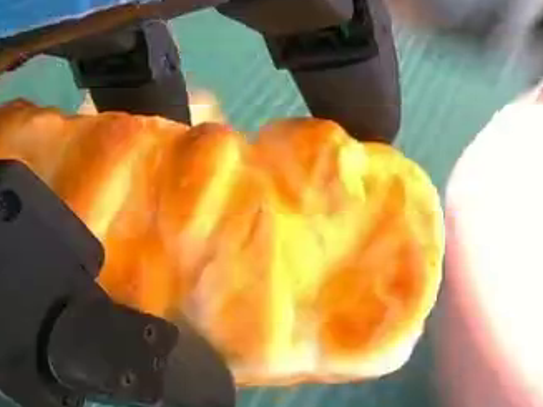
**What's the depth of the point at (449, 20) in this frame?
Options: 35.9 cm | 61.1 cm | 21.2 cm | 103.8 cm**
103.8 cm

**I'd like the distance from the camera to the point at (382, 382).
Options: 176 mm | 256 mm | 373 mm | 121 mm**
256 mm

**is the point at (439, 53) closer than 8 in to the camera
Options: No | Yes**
No

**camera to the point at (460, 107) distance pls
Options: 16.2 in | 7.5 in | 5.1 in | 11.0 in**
16.2 in

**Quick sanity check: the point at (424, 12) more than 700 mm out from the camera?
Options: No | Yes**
Yes

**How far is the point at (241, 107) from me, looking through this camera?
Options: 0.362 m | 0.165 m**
0.362 m

